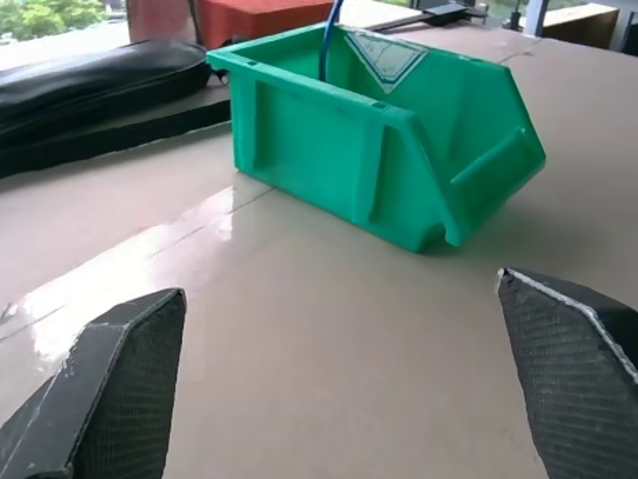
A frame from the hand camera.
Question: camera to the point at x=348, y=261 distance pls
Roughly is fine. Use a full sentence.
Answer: The camera sees the point at x=348, y=261 at a depth of 0.30m.

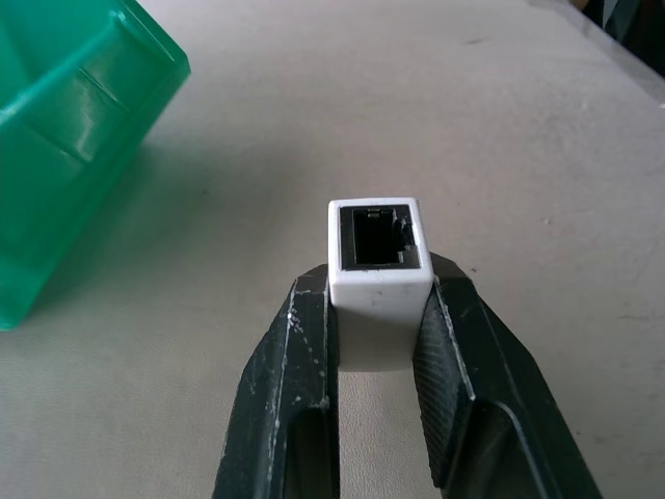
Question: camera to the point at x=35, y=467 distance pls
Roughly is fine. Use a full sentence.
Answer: The camera sees the point at x=35, y=467 at a depth of 0.09m.

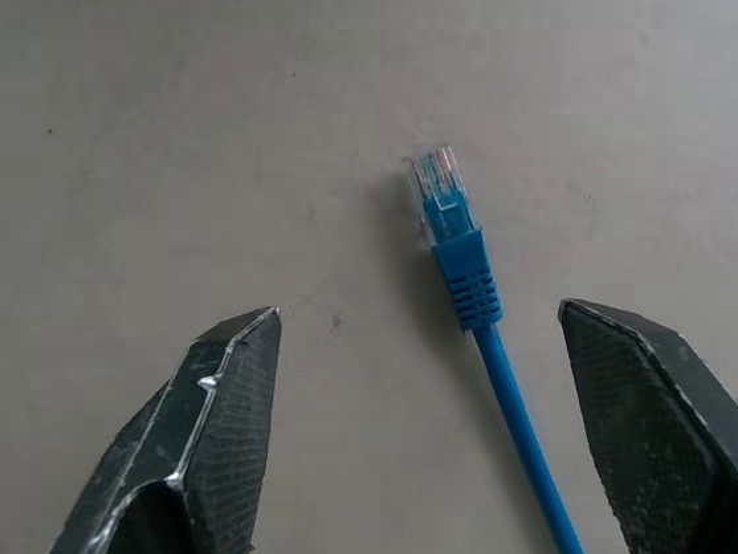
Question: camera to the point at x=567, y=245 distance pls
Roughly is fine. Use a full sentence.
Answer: The camera sees the point at x=567, y=245 at a depth of 0.13m.

